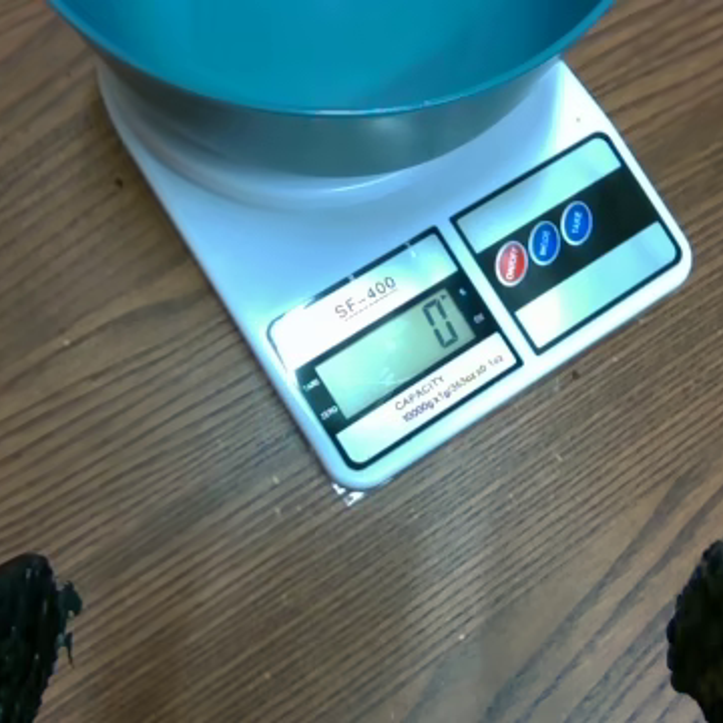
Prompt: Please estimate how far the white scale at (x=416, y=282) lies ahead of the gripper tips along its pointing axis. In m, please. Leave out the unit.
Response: 0.137

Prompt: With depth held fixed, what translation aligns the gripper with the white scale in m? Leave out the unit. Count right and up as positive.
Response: 0.012, 0.000

